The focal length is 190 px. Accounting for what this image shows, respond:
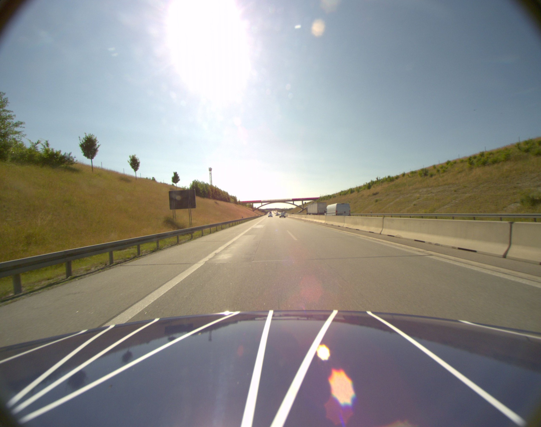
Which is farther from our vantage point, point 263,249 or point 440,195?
point 440,195

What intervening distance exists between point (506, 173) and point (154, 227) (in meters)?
45.1

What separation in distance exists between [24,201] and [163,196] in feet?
67.6

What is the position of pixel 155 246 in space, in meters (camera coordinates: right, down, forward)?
(-6.59, 1.75, 10.83)

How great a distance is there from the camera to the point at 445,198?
30.8 meters

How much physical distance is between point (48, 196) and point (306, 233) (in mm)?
18616

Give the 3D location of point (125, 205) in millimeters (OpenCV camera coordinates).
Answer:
(-14934, -1041, 19460)

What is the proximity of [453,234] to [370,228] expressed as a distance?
19.0 feet

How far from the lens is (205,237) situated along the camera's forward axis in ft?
45.2

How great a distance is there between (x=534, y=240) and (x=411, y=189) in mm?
48653

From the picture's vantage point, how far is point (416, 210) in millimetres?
32976

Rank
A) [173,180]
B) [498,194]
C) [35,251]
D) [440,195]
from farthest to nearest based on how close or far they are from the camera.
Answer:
[173,180], [440,195], [498,194], [35,251]

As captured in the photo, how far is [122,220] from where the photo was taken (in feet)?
50.5

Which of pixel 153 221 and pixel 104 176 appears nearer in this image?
pixel 153 221

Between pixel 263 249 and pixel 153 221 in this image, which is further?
pixel 153 221

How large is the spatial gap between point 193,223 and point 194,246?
16.9 meters

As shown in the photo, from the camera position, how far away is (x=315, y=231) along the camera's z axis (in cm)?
1561

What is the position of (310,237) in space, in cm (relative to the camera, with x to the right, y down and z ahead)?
(243, 139, 1182)

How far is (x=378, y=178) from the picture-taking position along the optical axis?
7423cm

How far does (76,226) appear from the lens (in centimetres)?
1179

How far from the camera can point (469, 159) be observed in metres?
36.0

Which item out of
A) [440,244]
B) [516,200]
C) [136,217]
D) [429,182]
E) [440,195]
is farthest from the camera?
[429,182]

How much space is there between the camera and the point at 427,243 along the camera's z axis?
314 inches
